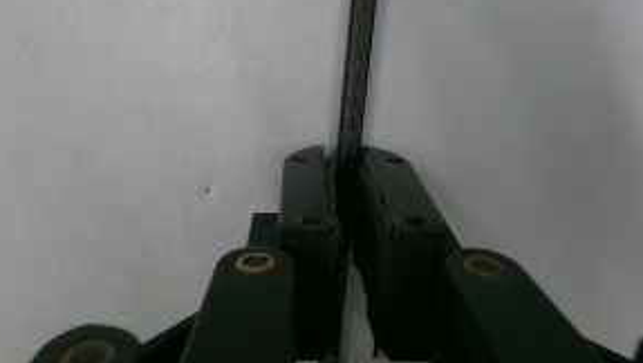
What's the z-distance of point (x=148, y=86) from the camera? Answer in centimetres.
9.9cm
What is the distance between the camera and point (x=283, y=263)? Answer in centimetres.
6.7cm
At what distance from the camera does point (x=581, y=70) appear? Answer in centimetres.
10.5cm
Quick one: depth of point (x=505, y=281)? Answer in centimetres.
6.5cm
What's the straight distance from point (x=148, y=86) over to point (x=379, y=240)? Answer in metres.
0.058m
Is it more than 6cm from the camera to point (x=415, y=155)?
yep
